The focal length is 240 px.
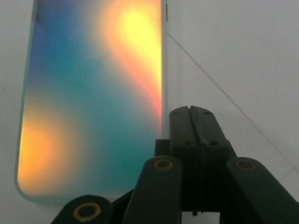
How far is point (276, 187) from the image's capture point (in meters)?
0.06

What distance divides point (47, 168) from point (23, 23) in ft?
0.29

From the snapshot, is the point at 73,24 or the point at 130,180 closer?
the point at 130,180

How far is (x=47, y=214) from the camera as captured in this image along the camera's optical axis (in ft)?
0.40

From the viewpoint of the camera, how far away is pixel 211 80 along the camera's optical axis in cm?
12.5

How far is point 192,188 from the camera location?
0.250 ft

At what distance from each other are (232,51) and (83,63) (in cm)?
8.2

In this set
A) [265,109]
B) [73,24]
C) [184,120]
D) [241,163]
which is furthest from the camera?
[73,24]

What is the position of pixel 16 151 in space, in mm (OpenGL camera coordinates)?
(-70, -21, -131)

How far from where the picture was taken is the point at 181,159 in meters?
0.08

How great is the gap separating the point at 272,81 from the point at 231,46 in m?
0.03

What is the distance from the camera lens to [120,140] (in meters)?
0.12

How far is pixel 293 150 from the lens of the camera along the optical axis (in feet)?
0.36

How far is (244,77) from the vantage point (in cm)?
12.3

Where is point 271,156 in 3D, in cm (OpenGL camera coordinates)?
(6.0, -2.2, -11.2)

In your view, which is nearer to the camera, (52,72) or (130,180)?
(130,180)

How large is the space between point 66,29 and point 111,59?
0.03m
